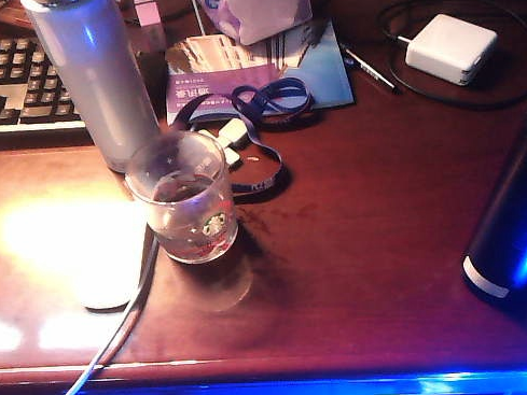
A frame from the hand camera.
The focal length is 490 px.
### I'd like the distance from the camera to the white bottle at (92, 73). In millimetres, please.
408 mm.

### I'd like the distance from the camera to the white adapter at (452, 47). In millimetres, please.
561 mm.

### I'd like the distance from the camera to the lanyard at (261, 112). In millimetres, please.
542 mm.

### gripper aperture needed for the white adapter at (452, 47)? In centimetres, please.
8.2 cm.

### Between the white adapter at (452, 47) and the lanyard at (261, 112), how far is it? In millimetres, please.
231 mm.

